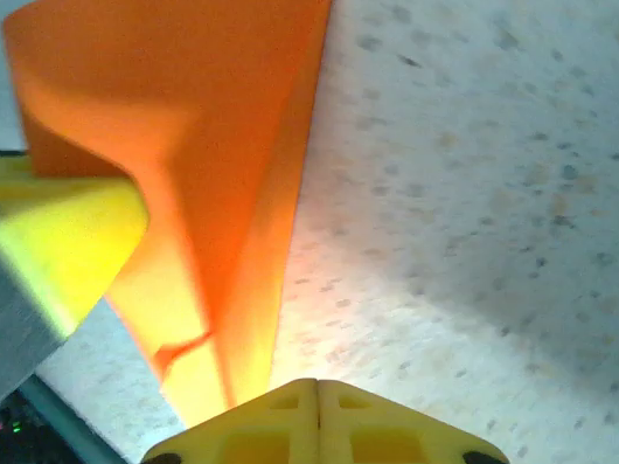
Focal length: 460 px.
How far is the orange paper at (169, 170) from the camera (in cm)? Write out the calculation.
Real span ≈ 7.2 cm
Endpoints: (29, 147), (296, 192)
Span in pixels = sqrt((296 - 29)^2 + (192 - 147)^2) = 271 px
Depth = focal length * real span / span in pixels = 460 * 7.2 / 271 = 12.2 cm
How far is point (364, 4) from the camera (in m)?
0.10
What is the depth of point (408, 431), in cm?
7.0
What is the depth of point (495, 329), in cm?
10.3
